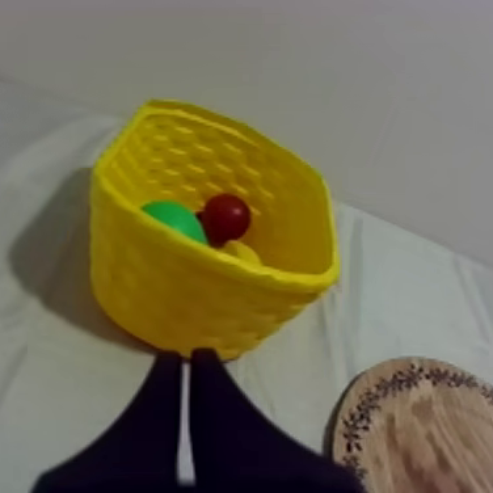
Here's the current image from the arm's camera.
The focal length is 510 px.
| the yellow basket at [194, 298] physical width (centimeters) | 17 |
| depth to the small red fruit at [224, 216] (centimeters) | 47 |
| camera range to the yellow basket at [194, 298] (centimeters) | 33 |
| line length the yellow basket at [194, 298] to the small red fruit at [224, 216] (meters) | 0.16 |
